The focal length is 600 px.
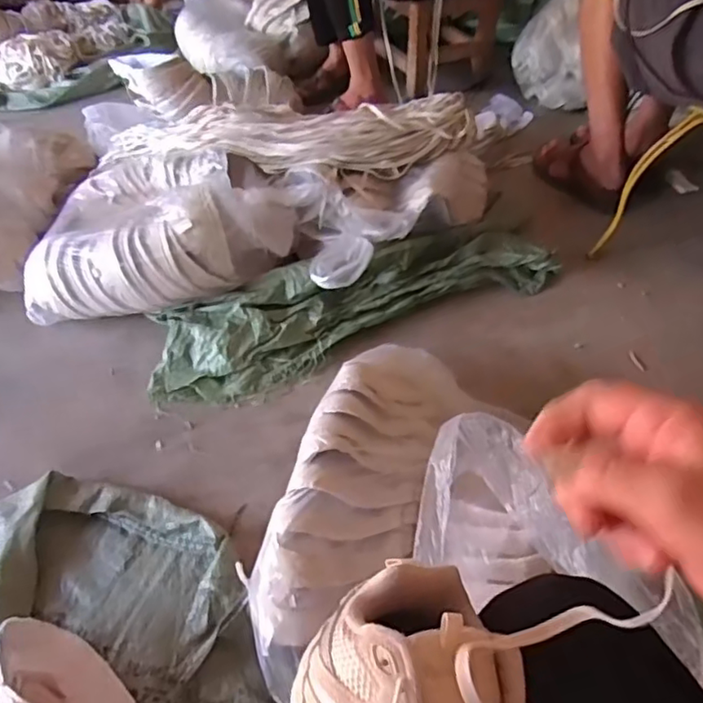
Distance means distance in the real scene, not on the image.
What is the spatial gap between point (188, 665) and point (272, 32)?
67.52 inches

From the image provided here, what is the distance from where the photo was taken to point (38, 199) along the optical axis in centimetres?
117.5

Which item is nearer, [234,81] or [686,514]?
[686,514]

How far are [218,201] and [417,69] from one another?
941 mm

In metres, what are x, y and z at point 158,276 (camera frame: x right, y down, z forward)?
(-0.326, -0.127, 1.019)

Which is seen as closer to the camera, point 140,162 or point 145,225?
point 145,225

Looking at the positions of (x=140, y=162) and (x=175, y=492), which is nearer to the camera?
(x=175, y=492)

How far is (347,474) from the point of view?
700mm

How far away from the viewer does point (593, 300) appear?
115.8 centimetres

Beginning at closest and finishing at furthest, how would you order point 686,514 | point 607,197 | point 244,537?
point 686,514
point 244,537
point 607,197

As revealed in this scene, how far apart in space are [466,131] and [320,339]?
0.51 m

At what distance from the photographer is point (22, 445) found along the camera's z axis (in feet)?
3.03

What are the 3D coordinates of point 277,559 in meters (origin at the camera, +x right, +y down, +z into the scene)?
(-0.079, 0.222, 0.643)

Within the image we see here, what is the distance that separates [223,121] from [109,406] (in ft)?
1.94

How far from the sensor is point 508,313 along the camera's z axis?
111.8cm

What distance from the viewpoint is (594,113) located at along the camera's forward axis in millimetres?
1277

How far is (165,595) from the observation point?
765 mm

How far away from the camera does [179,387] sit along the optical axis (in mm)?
984

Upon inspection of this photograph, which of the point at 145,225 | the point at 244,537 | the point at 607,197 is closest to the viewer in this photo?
the point at 244,537

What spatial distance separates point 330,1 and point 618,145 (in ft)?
2.45

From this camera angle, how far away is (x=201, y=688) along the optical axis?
66.9 cm

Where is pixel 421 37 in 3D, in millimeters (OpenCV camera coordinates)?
(186, -838, 1612)

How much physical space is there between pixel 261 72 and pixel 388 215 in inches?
28.69
